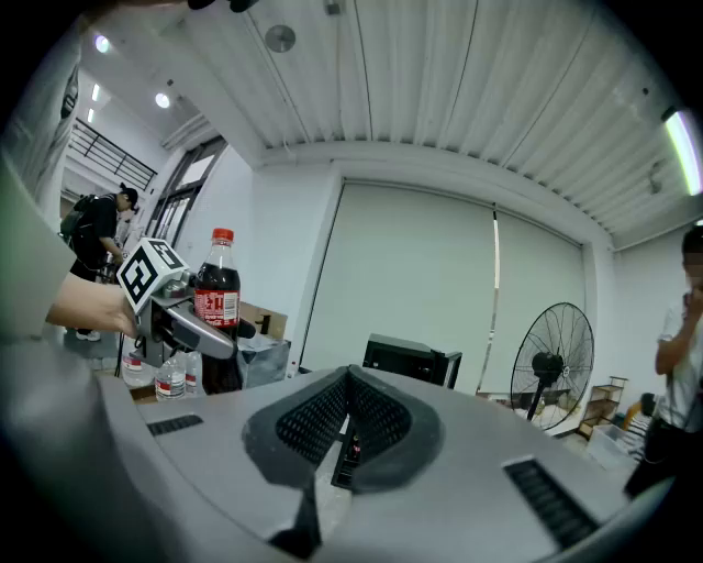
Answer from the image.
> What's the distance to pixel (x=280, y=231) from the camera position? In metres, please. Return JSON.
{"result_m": 1.414}
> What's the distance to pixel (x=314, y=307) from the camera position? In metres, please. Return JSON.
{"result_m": 1.437}
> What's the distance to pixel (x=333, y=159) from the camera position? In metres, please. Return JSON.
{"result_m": 1.461}
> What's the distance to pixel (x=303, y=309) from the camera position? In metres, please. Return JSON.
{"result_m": 1.324}
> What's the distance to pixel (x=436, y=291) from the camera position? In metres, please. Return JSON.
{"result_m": 1.305}
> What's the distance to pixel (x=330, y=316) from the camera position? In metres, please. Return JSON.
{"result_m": 1.406}
